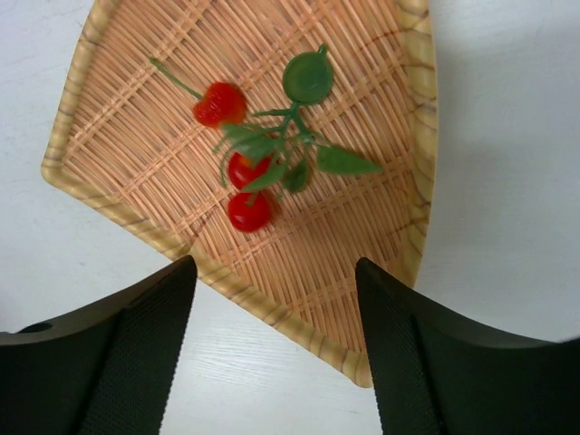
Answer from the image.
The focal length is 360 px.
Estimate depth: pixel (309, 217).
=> 8 in
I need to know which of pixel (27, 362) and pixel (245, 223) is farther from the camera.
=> Pixel (245, 223)
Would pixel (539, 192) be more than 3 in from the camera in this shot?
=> Yes
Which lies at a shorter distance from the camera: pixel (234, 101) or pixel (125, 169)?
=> Pixel (234, 101)
